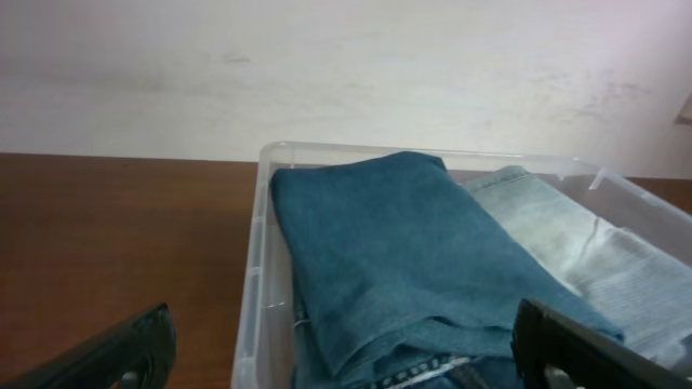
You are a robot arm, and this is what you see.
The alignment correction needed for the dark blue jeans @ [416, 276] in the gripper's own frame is 2 inches right and 3 inches down.
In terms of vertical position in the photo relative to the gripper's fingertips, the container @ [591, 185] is further up.
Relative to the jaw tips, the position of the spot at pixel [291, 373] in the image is lower.
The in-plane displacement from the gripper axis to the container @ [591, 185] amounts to 11 inches right and 4 inches down.
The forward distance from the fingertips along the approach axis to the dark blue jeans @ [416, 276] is 5 inches.
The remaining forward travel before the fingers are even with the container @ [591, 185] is 12 inches.
